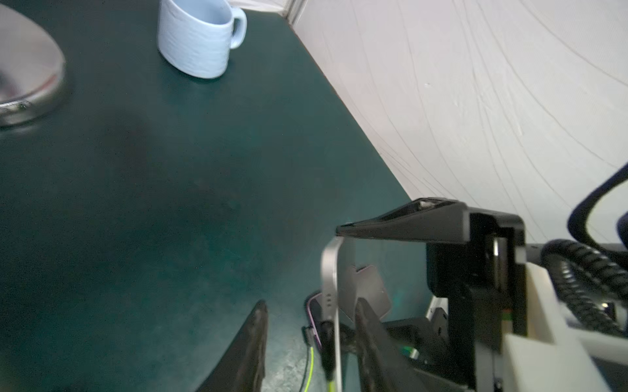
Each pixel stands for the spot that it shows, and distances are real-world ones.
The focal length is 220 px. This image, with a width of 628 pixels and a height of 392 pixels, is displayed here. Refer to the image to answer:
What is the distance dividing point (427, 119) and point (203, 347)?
1.862ft

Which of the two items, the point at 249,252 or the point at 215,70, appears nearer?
the point at 249,252

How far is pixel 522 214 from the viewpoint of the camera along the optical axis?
0.464 metres

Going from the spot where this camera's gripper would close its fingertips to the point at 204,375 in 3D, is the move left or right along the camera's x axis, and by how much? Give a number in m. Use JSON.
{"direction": "left", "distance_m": 0.105}

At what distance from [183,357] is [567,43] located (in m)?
0.656

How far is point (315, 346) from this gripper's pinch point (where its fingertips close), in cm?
23.1

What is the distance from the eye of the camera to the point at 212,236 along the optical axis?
274mm

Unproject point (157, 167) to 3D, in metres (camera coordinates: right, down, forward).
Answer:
(-0.190, -0.025, 0.274)

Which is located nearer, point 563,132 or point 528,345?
point 528,345

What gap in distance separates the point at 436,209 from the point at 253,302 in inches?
9.14

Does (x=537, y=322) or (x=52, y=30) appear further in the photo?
(x=52, y=30)

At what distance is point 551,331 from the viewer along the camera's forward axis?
77 mm

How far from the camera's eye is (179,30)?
300 millimetres

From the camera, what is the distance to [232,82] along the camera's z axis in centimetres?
39.3

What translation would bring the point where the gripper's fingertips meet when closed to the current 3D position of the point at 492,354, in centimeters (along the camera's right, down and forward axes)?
(9.2, 2.8, 1.6)

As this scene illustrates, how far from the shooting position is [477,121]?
45.4 centimetres

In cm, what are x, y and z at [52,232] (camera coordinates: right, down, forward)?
(-24.1, 3.8, 20.5)

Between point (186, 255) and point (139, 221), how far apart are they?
60 mm

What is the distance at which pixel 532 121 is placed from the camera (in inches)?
15.79

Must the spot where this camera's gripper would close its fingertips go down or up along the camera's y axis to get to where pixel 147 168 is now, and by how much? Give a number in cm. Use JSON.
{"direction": "up", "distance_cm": 7.4}

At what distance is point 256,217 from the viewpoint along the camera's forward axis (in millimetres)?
313

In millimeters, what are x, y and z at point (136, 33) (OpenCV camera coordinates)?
(-266, -223, 336)

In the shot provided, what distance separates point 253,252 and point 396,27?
529 mm

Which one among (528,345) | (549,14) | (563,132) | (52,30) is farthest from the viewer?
(563,132)

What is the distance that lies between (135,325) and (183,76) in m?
0.322

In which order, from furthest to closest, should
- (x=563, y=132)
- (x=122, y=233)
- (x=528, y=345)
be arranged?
(x=563, y=132), (x=122, y=233), (x=528, y=345)

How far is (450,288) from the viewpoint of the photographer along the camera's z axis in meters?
0.143
